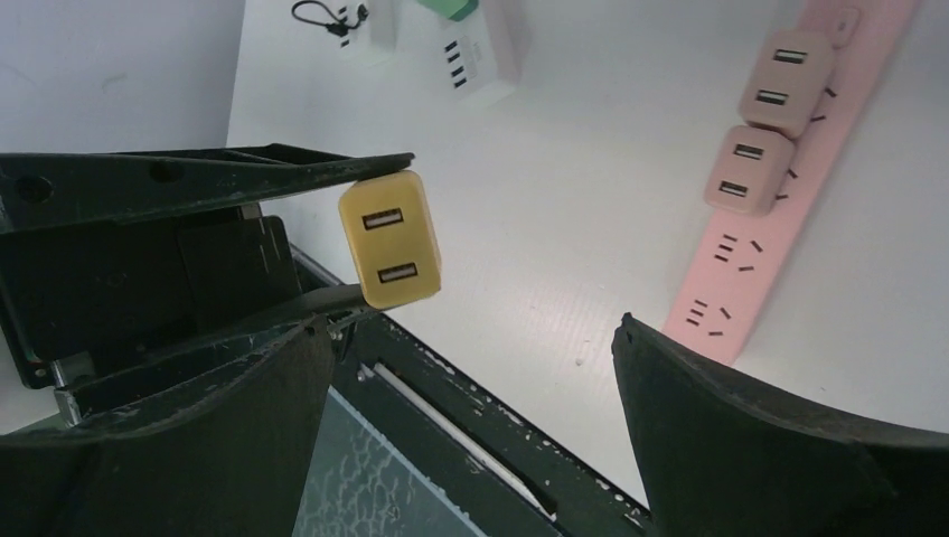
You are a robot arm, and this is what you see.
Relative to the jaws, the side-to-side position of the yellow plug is 0.027 metres to the left.
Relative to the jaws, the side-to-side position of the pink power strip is 0.152 metres to the right.
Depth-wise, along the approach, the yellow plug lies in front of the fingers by 0.028 metres.
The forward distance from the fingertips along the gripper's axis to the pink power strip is 0.099 metres.
